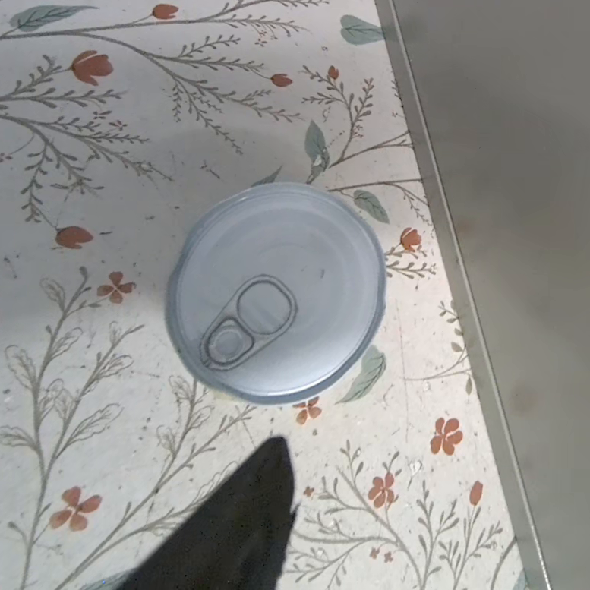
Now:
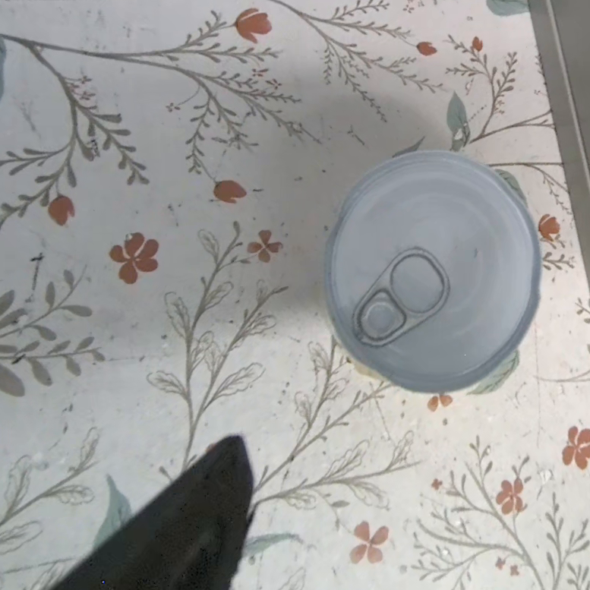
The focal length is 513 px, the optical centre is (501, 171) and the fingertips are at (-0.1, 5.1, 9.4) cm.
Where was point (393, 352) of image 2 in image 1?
[242, 374]
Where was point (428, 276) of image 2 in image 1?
[275, 300]
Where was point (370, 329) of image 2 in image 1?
[218, 356]
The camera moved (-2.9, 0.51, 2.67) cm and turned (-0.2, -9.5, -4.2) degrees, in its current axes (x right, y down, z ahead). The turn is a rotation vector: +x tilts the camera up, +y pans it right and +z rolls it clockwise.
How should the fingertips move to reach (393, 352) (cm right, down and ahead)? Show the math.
Same point in image 1: (242, 374)
Lens distortion: small
With the camera's turn undone = (242, 374) rotated by (0.2, 9.5, 4.2) degrees = (329, 343)
Disparity in x = 329 - 393 = -64 px
Pixels from centre = 329 - 501 = -172 px
Depth = (focal length × move right - pixels from centre × move ahead) / disparity = (513 × (-2.9) - (-172) × 2.67) / (-64) = (-1487.7 - (-459.24)) / (-64) = -1028.46 / (-64) = 16.1 cm
Right of the camera ≈ -3.4 cm
Down from the camera ≈ 5.3 cm
From the fingertips = (right, down, depth) - fingertips = (-3.4, 5.3, 16.1) - (-0.1, 5.1, 9.4) = (-3.3, 0.2, 6.7) cm
Would closing now pinch that exact spot? no
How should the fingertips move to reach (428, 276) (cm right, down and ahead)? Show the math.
Same point in image 1: (275, 300)
Lens distortion: small
With the camera's turn undone = (275, 300) rotated by (0.2, 9.5, 4.2) degrees = (362, 278)
Disparity in x = 362 - 428 = -66 px
Pixels from centre = 362 - 501 = -139 px
Depth = (focal length × move right - pixels from centre × move ahead) / disparity = (513 × (-2.9) - (-139) × 2.67) / (-66) = (-1487.7 - (-371.13)) / (-66) = -1116.57 / (-66) = 16.9 cm
Right of the camera ≈ -2.4 cm
Down from the camera ≈ 3.3 cm
From the fingertips = (right, down, depth) - fingertips = (-2.4, 3.3, 16.9) - (-0.1, 5.1, 9.4) = (-2.3, -1.8, 7.5) cm
Would closing now pinch that exact spot? no
